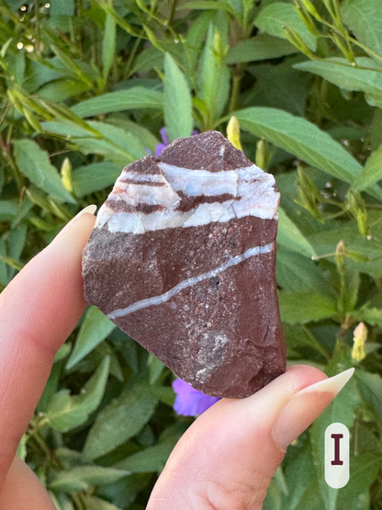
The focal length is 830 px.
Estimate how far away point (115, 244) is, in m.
0.256
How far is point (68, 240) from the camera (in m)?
0.292
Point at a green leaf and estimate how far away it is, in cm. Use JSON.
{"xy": [300, 141], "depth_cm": 30.5}
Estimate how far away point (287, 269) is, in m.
0.331
